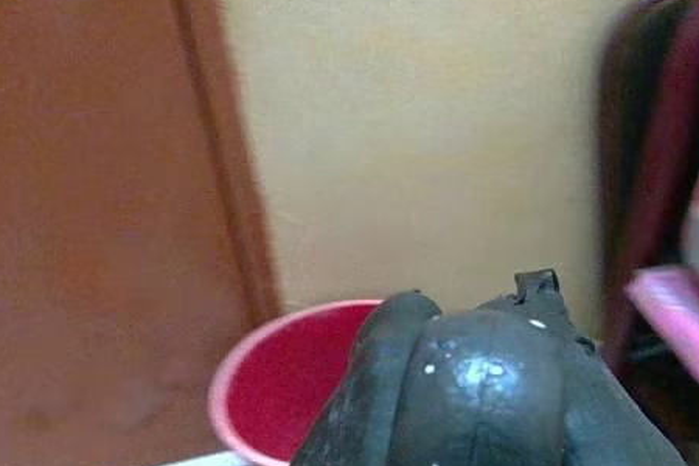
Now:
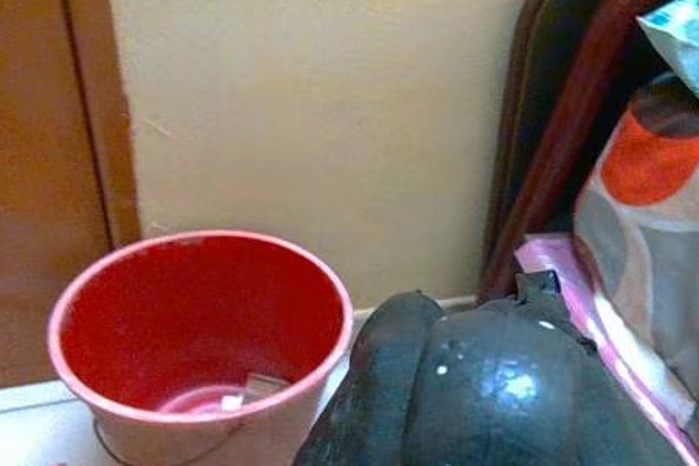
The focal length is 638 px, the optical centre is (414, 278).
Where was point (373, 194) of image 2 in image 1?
[485, 252]
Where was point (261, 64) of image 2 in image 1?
[369, 149]
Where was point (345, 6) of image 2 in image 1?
[435, 88]
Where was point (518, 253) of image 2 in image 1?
[628, 289]
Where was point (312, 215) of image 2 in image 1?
[431, 278]
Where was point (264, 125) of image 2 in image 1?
[377, 202]
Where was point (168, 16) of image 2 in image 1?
[288, 122]
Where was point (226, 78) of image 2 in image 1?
[340, 166]
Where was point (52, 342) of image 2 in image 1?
[215, 409]
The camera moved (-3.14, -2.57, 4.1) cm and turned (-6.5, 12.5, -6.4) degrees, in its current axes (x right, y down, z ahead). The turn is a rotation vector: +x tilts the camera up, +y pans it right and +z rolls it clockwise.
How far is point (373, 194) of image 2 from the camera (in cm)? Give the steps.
Match in image 1: (485, 252)
Lens distortion: small
Without the rotation = (485, 252) rotated by (6.5, -12.5, 6.4) degrees = (352, 179)
Disparity in x = 352 - 373 = -21 px
Pixels from centre = 352 - 414 = -62 px
Depth = (focal length * move right - pixels from centre * move ahead) / disparity = (638 * (-3.14) - (-62) * 4.1) / (-21) = (-2003.32 - (-254.2)) / (-21) = -1749.12 / (-21) = 83.3 cm
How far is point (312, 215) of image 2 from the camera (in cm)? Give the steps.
Match in image 1: (431, 278)
Lens distortion: small
Without the rotation = (431, 278) rotated by (6.5, -12.5, 6.4) degrees = (294, 199)
Disparity in x = 294 - 312 = -18 px
Pixels from centre = 294 - 414 = -120 px
Depth = (focal length * move right - pixels from centre * move ahead) / disparity = (638 * (-3.14) - (-120) * 4.1) / (-18) = (-2003.32 - (-492)) / (-18) = -1511.32 / (-18) = 84.0 cm
